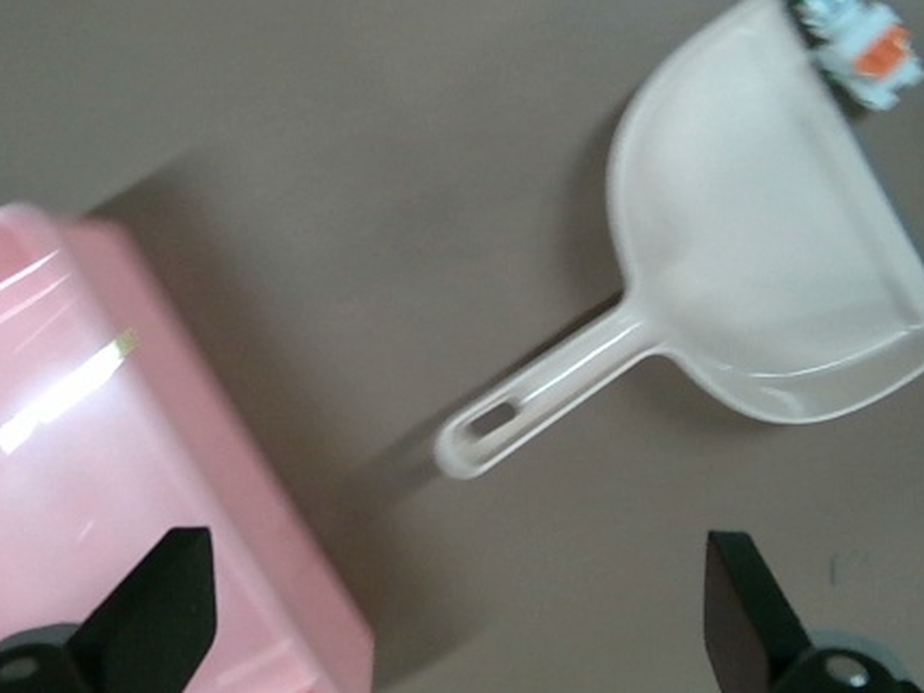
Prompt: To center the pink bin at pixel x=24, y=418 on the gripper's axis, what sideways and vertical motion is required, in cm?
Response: Left by 27.3 centimetres / down by 5.4 centimetres

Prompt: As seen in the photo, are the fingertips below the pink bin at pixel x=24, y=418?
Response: Yes

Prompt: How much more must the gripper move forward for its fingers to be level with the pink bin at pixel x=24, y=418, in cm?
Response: About 31.2 centimetres

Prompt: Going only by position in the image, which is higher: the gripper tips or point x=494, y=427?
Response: Point x=494, y=427

